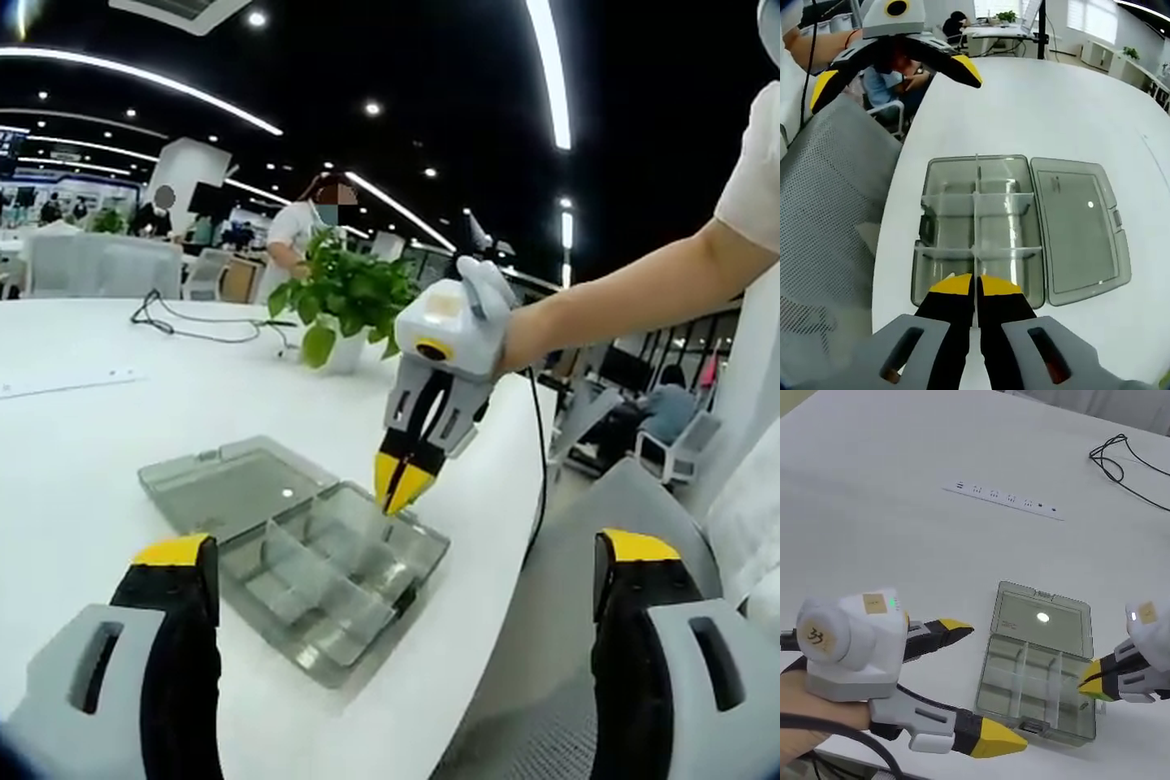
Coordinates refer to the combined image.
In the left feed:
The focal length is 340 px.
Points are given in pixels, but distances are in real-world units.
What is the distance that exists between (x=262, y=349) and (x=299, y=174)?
529.3cm

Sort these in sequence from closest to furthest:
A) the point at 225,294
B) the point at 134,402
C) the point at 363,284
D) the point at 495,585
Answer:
1. the point at 495,585
2. the point at 134,402
3. the point at 363,284
4. the point at 225,294

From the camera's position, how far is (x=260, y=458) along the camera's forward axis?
33.9 cm

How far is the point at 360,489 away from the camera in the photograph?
311 mm

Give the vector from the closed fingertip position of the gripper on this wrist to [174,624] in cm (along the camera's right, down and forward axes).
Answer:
(-5.4, -0.8, -6.7)

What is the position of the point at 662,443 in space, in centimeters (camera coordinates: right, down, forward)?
(178.8, 36.4, 171.4)

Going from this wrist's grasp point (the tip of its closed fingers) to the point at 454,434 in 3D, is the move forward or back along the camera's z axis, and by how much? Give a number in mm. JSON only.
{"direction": "forward", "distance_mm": 142}

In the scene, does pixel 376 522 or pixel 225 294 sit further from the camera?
pixel 225 294

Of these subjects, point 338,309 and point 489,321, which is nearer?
point 489,321

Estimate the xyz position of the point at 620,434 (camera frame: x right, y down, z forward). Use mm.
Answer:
(1825, 360, 2270)

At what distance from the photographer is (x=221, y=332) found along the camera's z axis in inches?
31.26

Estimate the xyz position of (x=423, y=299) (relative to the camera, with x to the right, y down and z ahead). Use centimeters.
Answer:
(2.3, -6.2, 22.9)

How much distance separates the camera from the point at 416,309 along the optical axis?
0.226m

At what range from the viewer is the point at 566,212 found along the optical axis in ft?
11.607

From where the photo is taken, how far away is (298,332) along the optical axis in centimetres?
103.3

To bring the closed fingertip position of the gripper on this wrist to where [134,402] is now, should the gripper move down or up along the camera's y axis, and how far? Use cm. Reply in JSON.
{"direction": "up", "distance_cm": 4.1}

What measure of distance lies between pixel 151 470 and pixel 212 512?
0.071 meters

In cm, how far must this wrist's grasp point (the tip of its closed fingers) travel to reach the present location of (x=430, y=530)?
17.9

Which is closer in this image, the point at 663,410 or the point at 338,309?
the point at 338,309

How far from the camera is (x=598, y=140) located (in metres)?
2.029

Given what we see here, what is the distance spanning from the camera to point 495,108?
226.9 centimetres

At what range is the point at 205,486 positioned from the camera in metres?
0.264

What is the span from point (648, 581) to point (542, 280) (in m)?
5.631

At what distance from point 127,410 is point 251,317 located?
769 millimetres

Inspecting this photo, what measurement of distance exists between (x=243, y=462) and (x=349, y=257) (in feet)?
1.742

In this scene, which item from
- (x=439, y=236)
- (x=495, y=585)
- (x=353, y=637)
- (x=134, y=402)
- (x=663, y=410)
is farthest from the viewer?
(x=439, y=236)

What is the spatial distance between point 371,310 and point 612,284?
0.516 m
